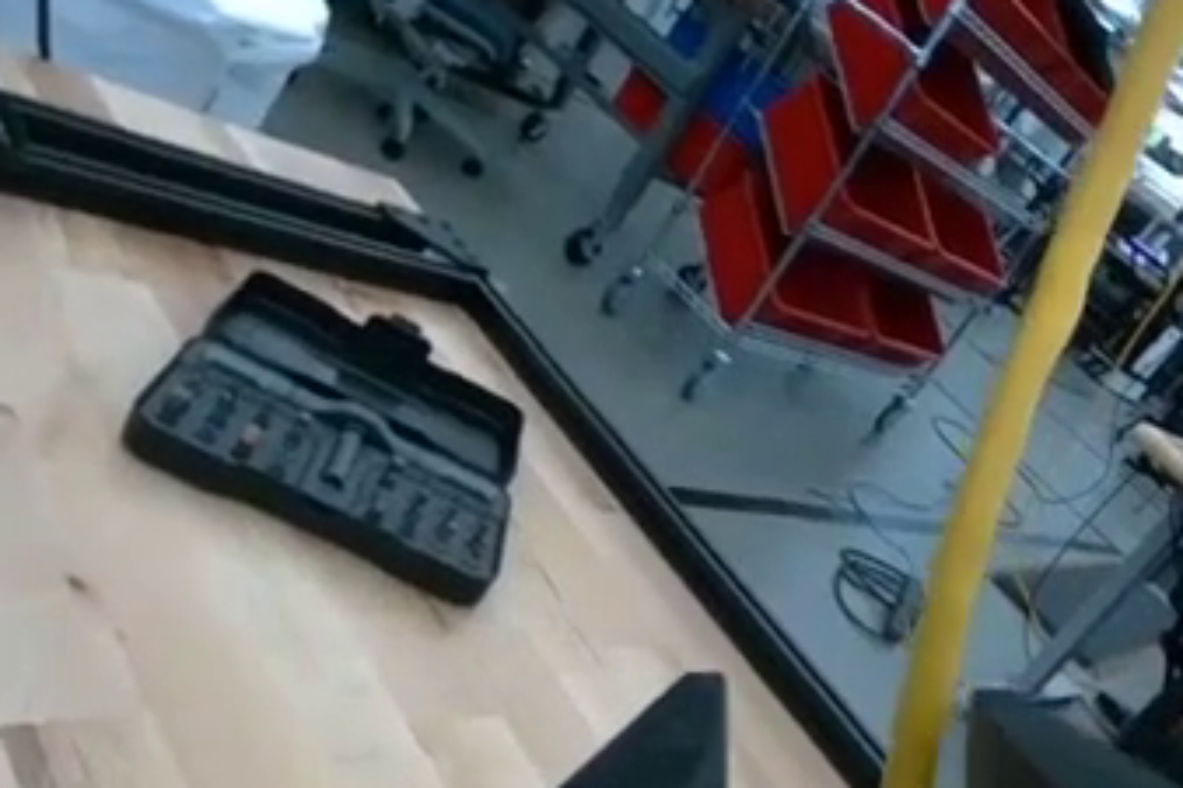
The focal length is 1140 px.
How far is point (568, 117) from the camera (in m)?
4.32
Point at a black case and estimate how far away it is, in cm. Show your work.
Location: (302, 411)
Opposite edges: (184, 350), (506, 497)
Apparent size = sqrt((506 - 184)^2 + (497 - 350)^2) = 354 px
Real size ≈ 15.2 cm
Depth = focal length * real size / apparent size = 1140 * 15.2 / 354 = 48.9 cm
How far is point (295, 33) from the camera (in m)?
1.61
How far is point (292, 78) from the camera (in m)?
3.27
